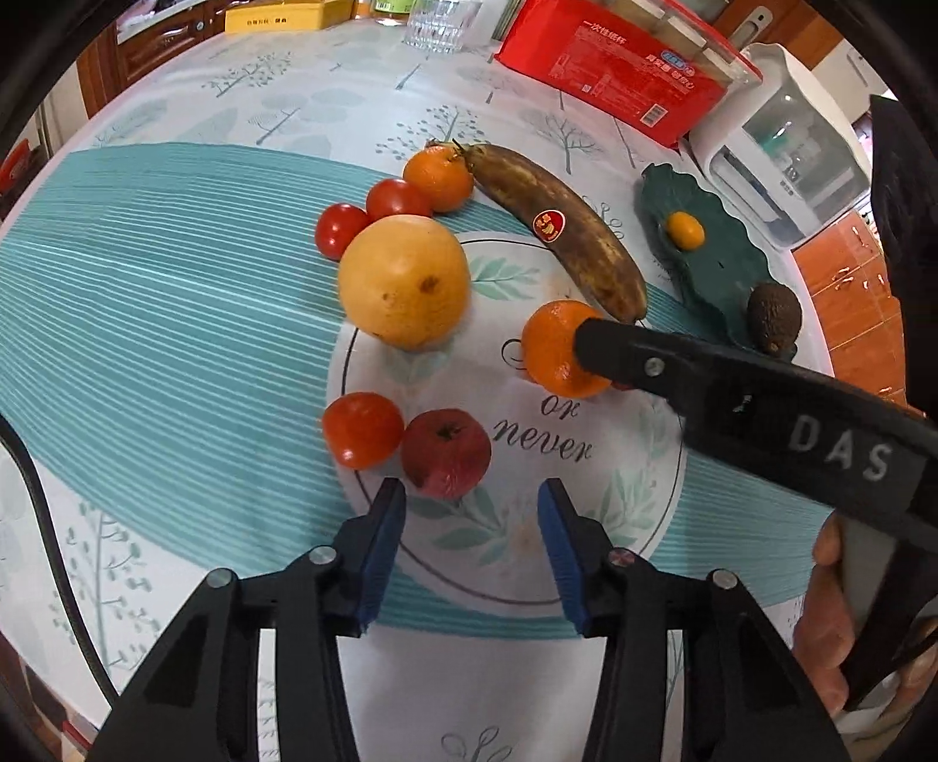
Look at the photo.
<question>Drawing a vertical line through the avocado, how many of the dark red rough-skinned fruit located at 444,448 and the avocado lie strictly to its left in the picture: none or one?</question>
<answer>one</answer>
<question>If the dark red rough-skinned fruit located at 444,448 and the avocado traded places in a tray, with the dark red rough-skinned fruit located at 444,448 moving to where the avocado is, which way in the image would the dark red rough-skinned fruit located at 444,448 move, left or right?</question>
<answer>right</answer>
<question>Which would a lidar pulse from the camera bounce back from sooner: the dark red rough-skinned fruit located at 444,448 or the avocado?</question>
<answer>the dark red rough-skinned fruit</answer>
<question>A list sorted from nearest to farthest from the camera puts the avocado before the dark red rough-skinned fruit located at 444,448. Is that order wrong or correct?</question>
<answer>wrong</answer>
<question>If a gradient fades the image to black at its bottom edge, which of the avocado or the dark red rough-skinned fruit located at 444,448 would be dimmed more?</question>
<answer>the dark red rough-skinned fruit</answer>
